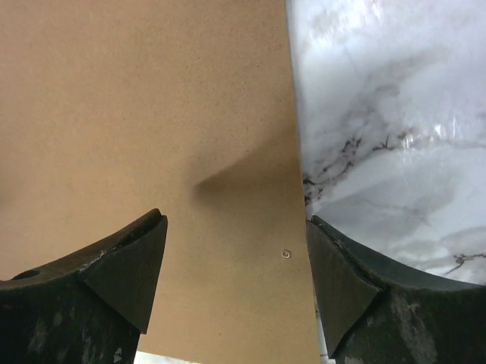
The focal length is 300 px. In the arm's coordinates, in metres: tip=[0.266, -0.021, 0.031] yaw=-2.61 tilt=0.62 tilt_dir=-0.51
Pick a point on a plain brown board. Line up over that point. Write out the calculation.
Plain brown board: pixel (140, 105)
Going straight down, the gripper lands at: (245, 209)
Gap right in the image ≈ -0.058 m
Gap up in the image ≈ 0.056 m
Image right, in the arm's axes = (cos(yaw), sin(yaw)) = (cos(-2.61), sin(-2.61)) = (-0.862, -0.507)
Image up, in the arm's axes = (-sin(yaw), cos(yaw)) = (0.507, -0.862)
Move = gap right * image right + gap up * image up = -0.058 * (-0.862, -0.507) + 0.056 * (0.507, -0.862) = (0.078, -0.019) m
Goal = tip + move = (0.266, -0.021) + (0.078, -0.019) = (0.344, -0.040) m
Length of the move = sqrt(0.078^2 + (-0.019)^2) = 0.080 m
Lined up already (within 0.02 m)? 0.080 >= 0.02, so no
